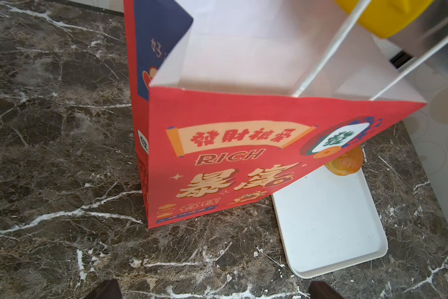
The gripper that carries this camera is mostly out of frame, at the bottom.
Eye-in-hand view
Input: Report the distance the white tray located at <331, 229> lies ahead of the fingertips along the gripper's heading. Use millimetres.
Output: approx. 265 mm
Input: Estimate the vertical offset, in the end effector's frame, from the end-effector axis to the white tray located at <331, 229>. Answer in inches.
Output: down 7.7 in
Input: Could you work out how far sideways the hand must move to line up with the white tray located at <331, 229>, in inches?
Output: right 9.8 in
